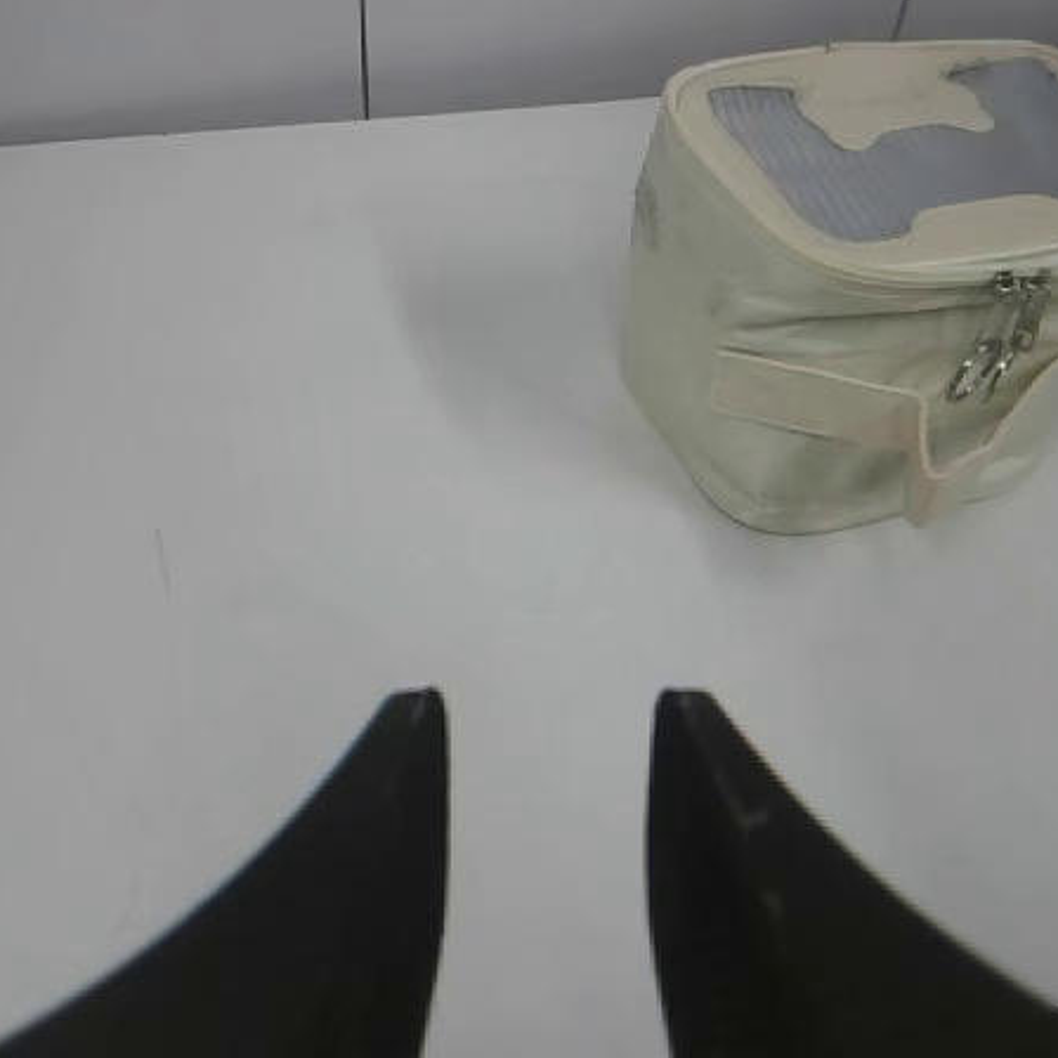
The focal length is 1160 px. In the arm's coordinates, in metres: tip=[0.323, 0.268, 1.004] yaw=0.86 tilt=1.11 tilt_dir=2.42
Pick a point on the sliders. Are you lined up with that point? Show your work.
Sliders: pixel (1009, 329)
Spot straight below the gripper: below the picture
Offset right in the picture ≈ 0.170 m
Offset up in the picture ≈ 0.255 m
Picture right, in the arm's axes = (cos(yaw), sin(yaw)) = (cos(0.86), sin(0.86)) = (0.652, 0.758)
Picture up, in the arm's axes = (-sin(yaw), cos(yaw)) = (-0.758, 0.652)
Move = offset right × picture right + offset up × picture up = 0.170 × (0.652, 0.758) + 0.255 × (-0.758, 0.652) = (-0.082, 0.295) m
Target = tip + move = (0.323, 0.268) + (-0.082, 0.295) = (0.241, 0.563) m
Length of the move = √((-0.082)² + 0.295²) = 0.306 m
Lined up (within 0.02 m)? 0.306 ≥ 0.02, so no
